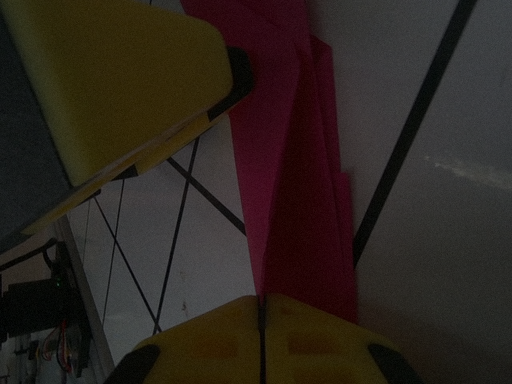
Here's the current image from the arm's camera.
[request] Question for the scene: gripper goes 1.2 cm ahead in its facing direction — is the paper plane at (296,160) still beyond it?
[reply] yes
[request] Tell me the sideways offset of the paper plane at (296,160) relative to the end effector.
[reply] right 1.1 cm
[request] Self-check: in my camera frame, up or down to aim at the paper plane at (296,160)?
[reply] up
